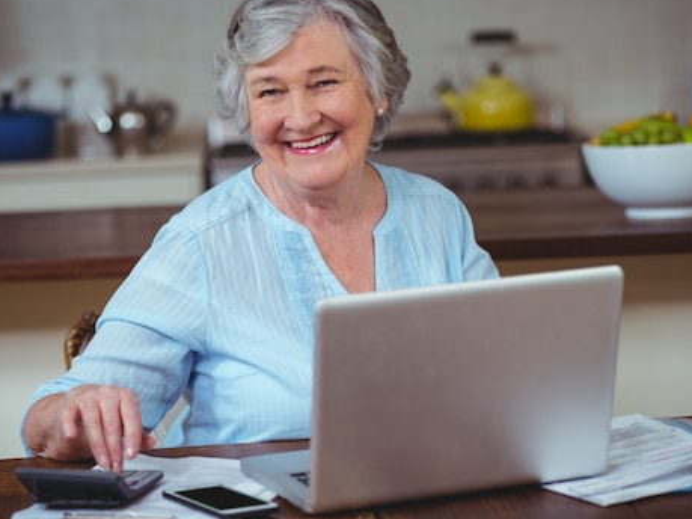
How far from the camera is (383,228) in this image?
207cm

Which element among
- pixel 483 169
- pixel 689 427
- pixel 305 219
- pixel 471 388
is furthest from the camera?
pixel 483 169

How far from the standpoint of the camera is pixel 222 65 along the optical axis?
6.57ft

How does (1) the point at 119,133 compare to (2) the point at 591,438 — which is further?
(1) the point at 119,133

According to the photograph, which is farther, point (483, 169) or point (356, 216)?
point (483, 169)

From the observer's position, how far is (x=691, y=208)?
2.79m

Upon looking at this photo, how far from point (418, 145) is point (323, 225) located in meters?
2.45

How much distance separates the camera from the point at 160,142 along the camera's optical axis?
467 cm

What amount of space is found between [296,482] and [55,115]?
10.7ft

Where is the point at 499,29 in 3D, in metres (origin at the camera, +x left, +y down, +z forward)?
(-0.54, -0.81, 5.00)

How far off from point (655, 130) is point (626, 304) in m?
0.36

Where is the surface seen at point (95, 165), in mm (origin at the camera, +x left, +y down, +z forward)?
(774, -291, 4399)

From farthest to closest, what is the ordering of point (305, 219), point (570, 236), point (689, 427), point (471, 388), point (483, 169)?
point (483, 169) → point (570, 236) → point (305, 219) → point (689, 427) → point (471, 388)

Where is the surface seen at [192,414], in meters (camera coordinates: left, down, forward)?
(0.21, 0.22, 1.98)

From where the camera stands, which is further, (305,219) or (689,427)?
(305,219)

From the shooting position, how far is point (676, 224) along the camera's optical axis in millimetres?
2727

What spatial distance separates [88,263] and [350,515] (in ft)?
4.09

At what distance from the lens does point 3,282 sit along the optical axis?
2659 mm

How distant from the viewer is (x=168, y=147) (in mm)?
4801

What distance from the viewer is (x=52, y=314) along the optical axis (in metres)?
2.82

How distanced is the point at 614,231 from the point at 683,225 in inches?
5.9

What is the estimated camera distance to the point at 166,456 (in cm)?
170

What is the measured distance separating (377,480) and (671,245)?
1.34m
